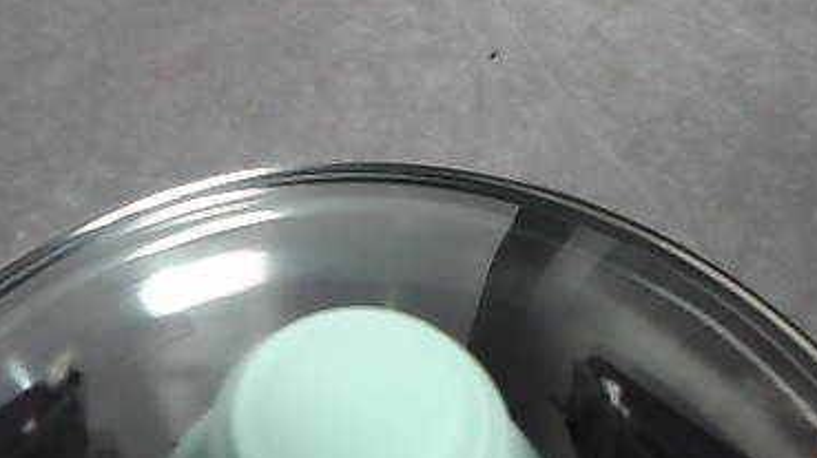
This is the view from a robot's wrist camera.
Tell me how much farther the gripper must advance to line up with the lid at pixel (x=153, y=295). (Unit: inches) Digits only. 1.9
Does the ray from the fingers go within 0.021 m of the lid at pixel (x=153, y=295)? no
